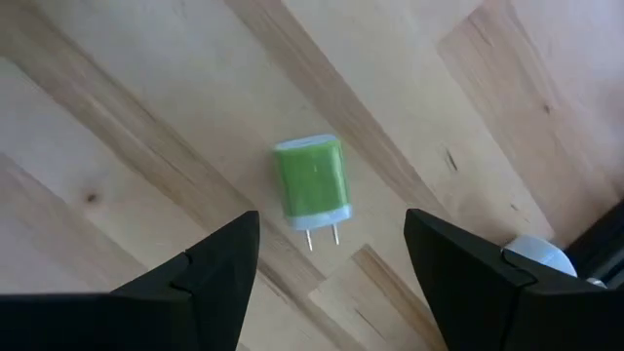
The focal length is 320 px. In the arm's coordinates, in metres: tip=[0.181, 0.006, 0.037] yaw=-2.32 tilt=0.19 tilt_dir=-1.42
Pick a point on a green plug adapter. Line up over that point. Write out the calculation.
Green plug adapter: pixel (312, 190)
Where the gripper would land: (329, 206)
Gap right in the image: about -0.008 m
Gap up in the image: about 0.007 m
Image right, in the arm's axes = (cos(yaw), sin(yaw)) = (cos(-2.32), sin(-2.32)) = (-0.681, -0.732)
Image up, in the arm's axes = (-sin(yaw), cos(yaw)) = (0.732, -0.681)
Move = gap right * image right + gap up * image up = -0.008 * (-0.681, -0.732) + 0.007 * (0.732, -0.681) = (0.011, 0.001) m
New position = tip + move = (0.181, 0.006) + (0.011, 0.001) = (0.192, 0.007) m
Distance to move = sqrt(0.011^2 + 0.001^2) = 0.011 m
Lined up before moving (within 0.02 m)? 0.011 < 0.02, so yes
